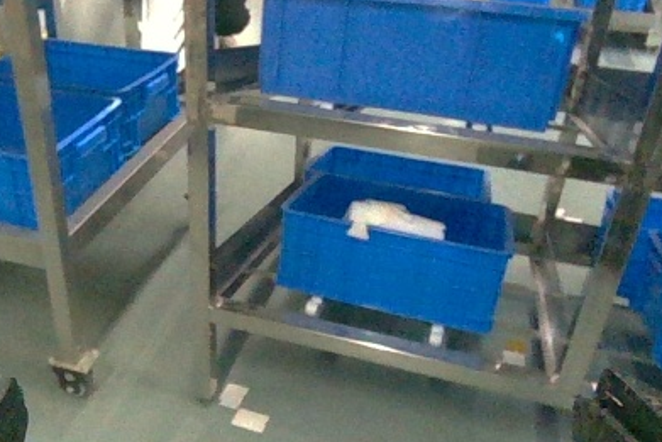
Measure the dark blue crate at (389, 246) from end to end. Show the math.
True size ~ 40.9 cm
Edge pixels: (283, 222), (504, 273)
Apparent size = sqrt((504 - 283)**2 + (273 - 222)**2) = 227 px
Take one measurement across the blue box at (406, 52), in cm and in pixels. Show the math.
True size ~ 45.7 cm
Edge pixels: (262, 36), (568, 71)
Apparent size = sqrt((568 - 262)**2 + (71 - 36)**2) = 308 px
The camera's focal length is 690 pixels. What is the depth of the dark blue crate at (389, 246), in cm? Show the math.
Depth = focal length * true size / apparent size = 690 * 40.9 / 227 = 124.3 cm
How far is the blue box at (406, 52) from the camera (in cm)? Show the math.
Depth = focal length * true size / apparent size = 690 * 45.7 / 308 = 102.4 cm
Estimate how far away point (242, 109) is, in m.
1.090
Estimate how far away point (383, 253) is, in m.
1.270
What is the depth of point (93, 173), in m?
1.430
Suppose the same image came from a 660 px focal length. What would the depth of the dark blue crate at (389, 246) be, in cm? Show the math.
Depth = focal length * true size / apparent size = 660 * 40.9 / 227 = 118.9 cm
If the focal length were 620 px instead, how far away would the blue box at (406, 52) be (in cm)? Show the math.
Depth = focal length * true size / apparent size = 620 * 45.7 / 308 = 92.0 cm
